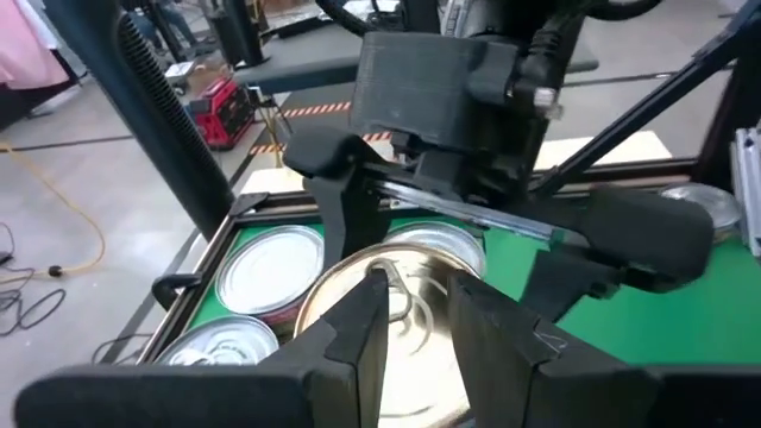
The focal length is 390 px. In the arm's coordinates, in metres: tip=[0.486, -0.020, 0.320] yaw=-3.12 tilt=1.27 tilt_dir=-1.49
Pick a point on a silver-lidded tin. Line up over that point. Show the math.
Silver-lidded tin: pixel (270, 271)
Going straight down, the gripper lands at: (419, 284)
Error right in the picture: about -0.113 m
Error up in the picture: about 0.124 m
Picture right, in the arm's axes = (cos(yaw), sin(yaw)) = (cos(-3.12), sin(-3.12)) = (-1.000, -0.022)
Picture up, in the arm's axes = (-sin(yaw), cos(yaw)) = (0.022, -1.000)
Move = error right * picture right + error up * picture up = -0.113 * (-1.000, -0.022) + 0.124 * (0.022, -1.000) = (0.116, -0.122) m
New position = tip + move = (0.486, -0.020) + (0.116, -0.122) = (0.602, -0.142) m
Distance to move = sqrt(0.116^2 + (-0.122)^2) = 0.168 m
Lined up to begin with (within 0.02 m)? 0.168 >= 0.02, so no
